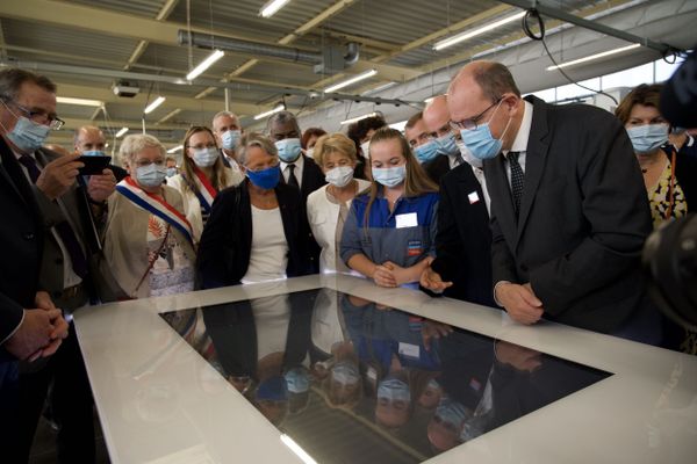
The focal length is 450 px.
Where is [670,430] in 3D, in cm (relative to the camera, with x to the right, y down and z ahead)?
(49, 31, 69)

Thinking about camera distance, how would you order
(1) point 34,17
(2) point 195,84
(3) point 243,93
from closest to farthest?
1. (1) point 34,17
2. (2) point 195,84
3. (3) point 243,93

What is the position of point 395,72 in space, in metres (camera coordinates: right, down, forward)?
(1.00, -3.39, 9.49)

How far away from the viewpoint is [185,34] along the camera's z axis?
21.1 ft

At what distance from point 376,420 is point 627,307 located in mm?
850

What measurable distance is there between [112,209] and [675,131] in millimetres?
3356

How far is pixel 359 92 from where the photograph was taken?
1170 cm

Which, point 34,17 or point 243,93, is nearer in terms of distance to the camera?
point 34,17

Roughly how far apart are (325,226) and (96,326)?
1225 mm

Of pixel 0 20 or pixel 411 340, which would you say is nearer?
pixel 411 340

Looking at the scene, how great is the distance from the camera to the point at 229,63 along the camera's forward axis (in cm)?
916

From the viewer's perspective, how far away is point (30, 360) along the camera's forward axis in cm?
127

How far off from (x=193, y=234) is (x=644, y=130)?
2258 millimetres

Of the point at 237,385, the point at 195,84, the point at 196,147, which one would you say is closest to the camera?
the point at 237,385

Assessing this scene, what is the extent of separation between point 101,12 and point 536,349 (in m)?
7.05

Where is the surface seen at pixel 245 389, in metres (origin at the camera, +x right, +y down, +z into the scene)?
(-0.21, 0.32, 0.90)

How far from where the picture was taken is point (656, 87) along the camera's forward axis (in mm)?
2037

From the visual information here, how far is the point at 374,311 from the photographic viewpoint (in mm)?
1468

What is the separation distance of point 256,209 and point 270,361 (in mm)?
1246

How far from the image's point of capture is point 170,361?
3.49 ft

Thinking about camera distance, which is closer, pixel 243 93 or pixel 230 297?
pixel 230 297

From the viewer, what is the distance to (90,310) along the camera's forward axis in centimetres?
164

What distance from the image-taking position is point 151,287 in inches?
84.5
